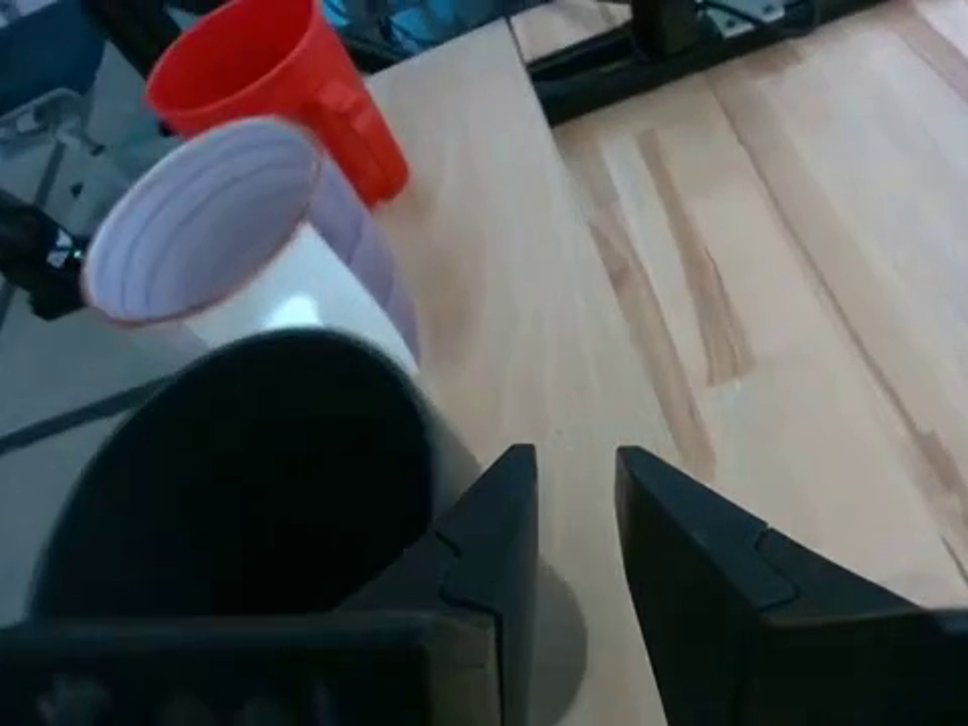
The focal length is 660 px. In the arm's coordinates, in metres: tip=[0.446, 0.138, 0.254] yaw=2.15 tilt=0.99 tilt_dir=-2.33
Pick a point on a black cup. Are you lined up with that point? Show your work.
Black cup: pixel (232, 507)
Spot straight below the gripper: (730, 686)
Offset right in the image ≈ -0.082 m
Offset up in the image ≈ 0.007 m
Image right, in the arm's axes = (cos(yaw), sin(yaw)) = (cos(2.15), sin(2.15)) = (-0.547, 0.837)
Image up, in the arm's axes = (-sin(yaw), cos(yaw)) = (-0.837, -0.547)
Move = offset right * image right + offset up * image up = -0.082 * (-0.547, 0.837) + 0.007 * (-0.837, -0.547) = (0.039, -0.072) m
New position = tip + move = (0.446, 0.138) + (0.039, -0.072) = (0.485, 0.066) m
Length of the move = sqrt(0.039^2 + (-0.072)^2) = 0.082 m
Lined up (within 0.02 m)? 0.082 >= 0.02, so no
